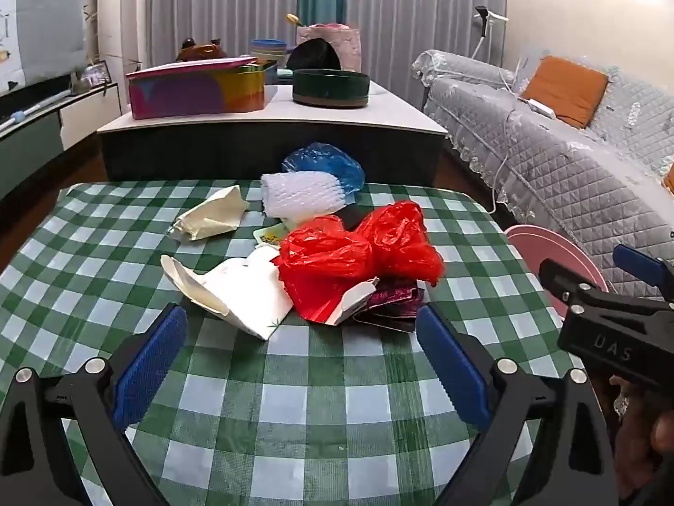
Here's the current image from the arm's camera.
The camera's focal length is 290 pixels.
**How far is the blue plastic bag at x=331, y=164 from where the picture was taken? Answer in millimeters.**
396 mm.

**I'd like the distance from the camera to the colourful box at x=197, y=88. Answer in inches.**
16.0 in.

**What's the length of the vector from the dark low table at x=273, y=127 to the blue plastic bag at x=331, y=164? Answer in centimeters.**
10.0 cm.

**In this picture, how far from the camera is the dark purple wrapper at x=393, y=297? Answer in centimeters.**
23.3 cm.

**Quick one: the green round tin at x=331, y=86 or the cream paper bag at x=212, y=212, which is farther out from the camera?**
The green round tin.

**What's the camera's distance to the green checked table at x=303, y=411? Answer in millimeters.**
174 mm.

